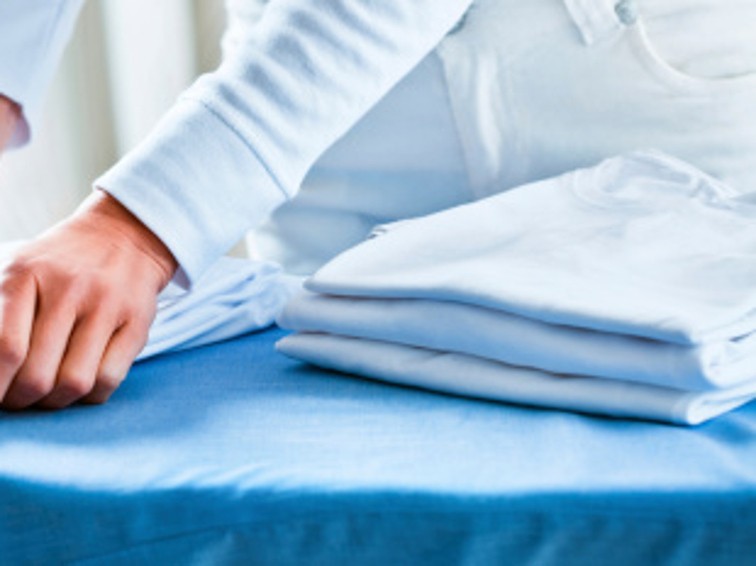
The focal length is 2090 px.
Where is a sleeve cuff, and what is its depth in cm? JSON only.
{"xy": [193, 186], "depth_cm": 100.7}
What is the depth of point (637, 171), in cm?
106.8
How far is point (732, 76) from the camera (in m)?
1.113
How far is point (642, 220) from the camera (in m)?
1.000
